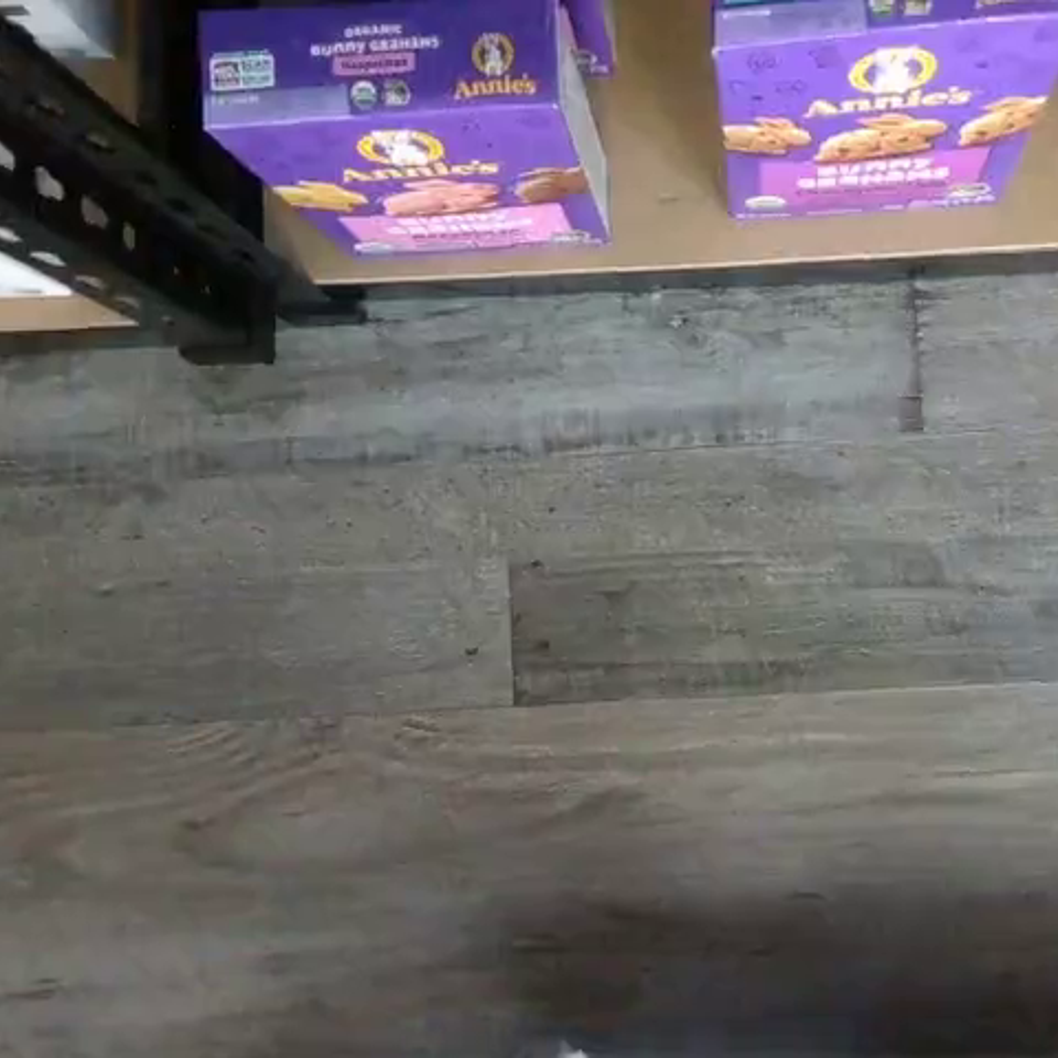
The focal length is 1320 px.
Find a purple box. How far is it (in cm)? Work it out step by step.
Pixel: (860, 104)
Endpoints: (721, 109), (1043, 109)
Apparent size = 1043 - 721 = 322 px
Actual size: about 13.8 cm
Distance = focal length * actual size / apparent size = 1320 * 13.8 / 322 = 56.6 cm
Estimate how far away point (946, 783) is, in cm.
73.0
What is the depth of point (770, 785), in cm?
73.9
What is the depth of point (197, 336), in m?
0.73
